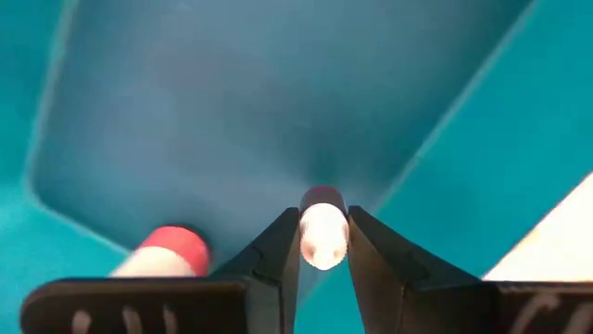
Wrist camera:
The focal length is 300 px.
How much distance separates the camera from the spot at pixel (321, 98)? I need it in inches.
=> The estimated depth of the spot at pixel (321, 98) from the camera is 5.2 inches.
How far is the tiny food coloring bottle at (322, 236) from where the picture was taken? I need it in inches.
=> The tiny food coloring bottle at (322, 236) lies at roughly 3.6 inches from the camera.
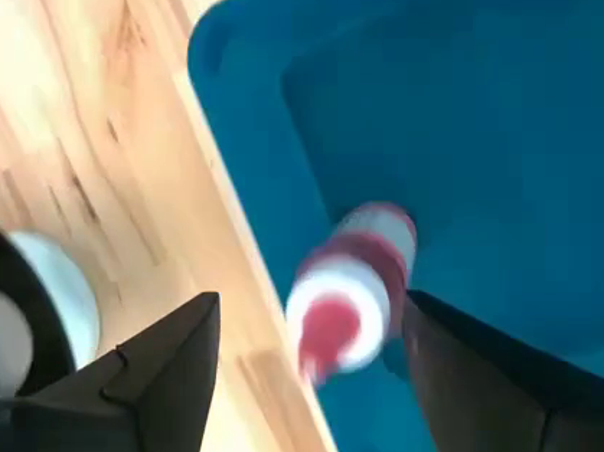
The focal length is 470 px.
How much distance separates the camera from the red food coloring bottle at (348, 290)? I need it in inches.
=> The estimated depth of the red food coloring bottle at (348, 290) from the camera is 4.8 inches.
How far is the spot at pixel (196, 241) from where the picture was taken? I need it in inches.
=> The spot at pixel (196, 241) lies at roughly 9.6 inches from the camera.
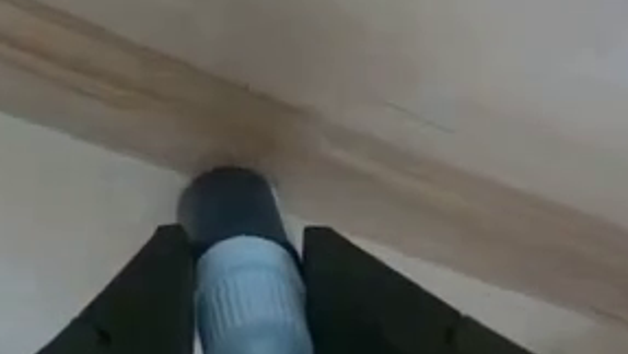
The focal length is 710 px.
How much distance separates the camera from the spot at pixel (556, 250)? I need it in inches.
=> The estimated depth of the spot at pixel (556, 250) from the camera is 6.3 inches.
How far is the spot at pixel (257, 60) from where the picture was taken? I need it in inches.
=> The spot at pixel (257, 60) lies at roughly 4.9 inches from the camera.
